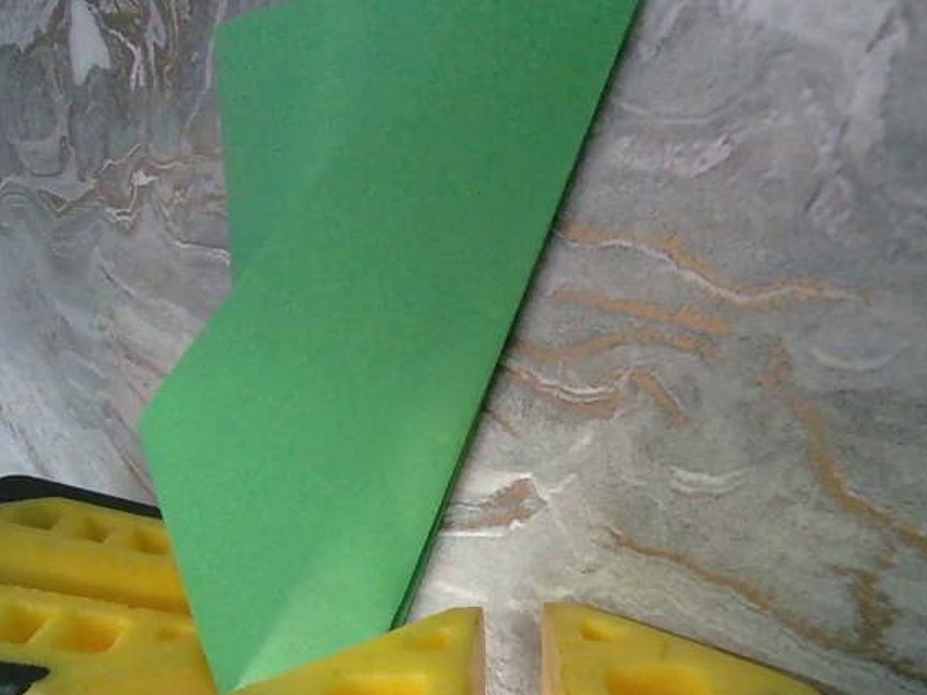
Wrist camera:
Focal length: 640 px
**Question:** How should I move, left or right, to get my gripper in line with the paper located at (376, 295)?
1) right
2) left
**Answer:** 2)

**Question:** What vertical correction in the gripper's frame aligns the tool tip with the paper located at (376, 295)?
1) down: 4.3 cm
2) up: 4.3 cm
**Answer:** 2)

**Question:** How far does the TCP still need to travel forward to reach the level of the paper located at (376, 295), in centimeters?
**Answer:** 2.7 cm.

